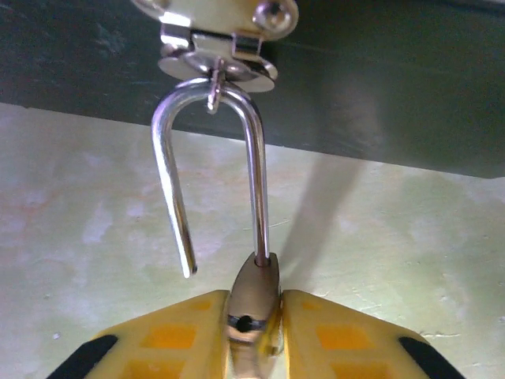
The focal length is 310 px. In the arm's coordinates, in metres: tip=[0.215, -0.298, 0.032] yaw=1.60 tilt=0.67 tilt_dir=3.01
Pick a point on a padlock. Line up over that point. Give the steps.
Padlock: at (255, 284)
Spot straight below the gripper: (256, 286)
Gap right in the picture: about -0.002 m
Gap up in the picture: about 0.003 m
Picture right, in the arm's axes = (cos(yaw), sin(yaw)) = (cos(1.60), sin(1.60)) = (-0.029, 1.000)
Picture up, in the arm's axes = (-sin(yaw), cos(yaw)) = (-1.000, -0.029)
Move = gap right * picture right + gap up * picture up = -0.002 * (-0.029, 1.000) + 0.003 * (-1.000, -0.029) = (-0.003, -0.002) m
Target = tip + move = (0.215, -0.298) + (-0.003, -0.002) = (0.212, -0.300) m
Length of the move = sqrt((-0.003)^2 + (-0.002)^2) = 0.004 m
Lined up before the move (within 0.02 m)? 0.004 < 0.02, so yes
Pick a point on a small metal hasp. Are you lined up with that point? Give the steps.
Small metal hasp: at (217, 67)
Spot straight below the gripper: (256, 286)
Gap right in the picture: about -0.013 m
Gap up in the picture: about 0.045 m
Picture right, in the arm's axes = (cos(yaw), sin(yaw)) = (cos(1.60), sin(1.60)) = (-0.029, 1.000)
Picture up, in the arm's axes = (-sin(yaw), cos(yaw)) = (-1.000, -0.029)
Move = gap right * picture right + gap up * picture up = -0.013 * (-0.029, 1.000) + 0.045 * (-1.000, -0.029) = (-0.045, -0.014) m
Target = tip + move = (0.215, -0.298) + (-0.045, -0.014) = (0.170, -0.312) m
Length of the move = sqrt((-0.045)^2 + (-0.014)^2) = 0.047 m
Lined up (within 0.02 m)? 0.047 >= 0.02, so no
